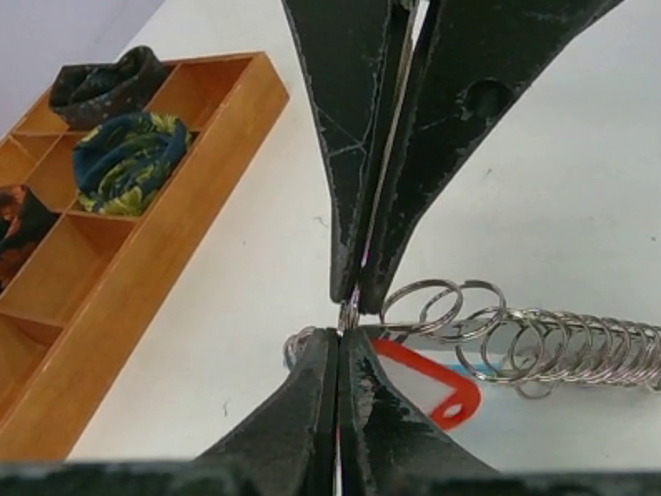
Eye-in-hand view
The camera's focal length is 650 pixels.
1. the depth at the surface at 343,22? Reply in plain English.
The depth of the surface at 343,22 is 99 millimeters.
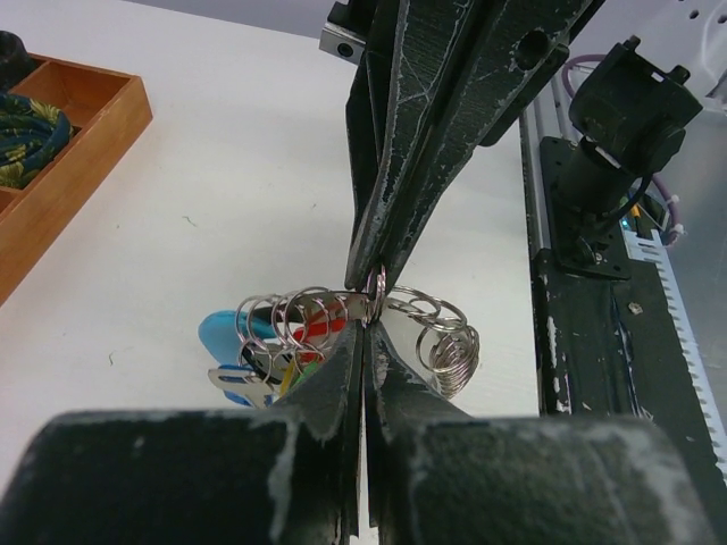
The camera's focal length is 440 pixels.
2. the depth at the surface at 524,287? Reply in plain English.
The depth of the surface at 524,287 is 390 millimeters.
